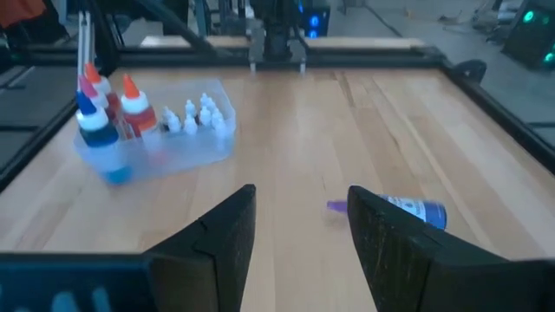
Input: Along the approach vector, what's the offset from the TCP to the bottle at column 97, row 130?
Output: 19.6 cm
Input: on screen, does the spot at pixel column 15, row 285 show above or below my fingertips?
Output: below
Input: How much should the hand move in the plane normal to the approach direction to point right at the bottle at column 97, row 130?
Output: 20.5 cm to the left, 2.5 cm down
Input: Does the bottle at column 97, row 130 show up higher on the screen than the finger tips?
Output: yes
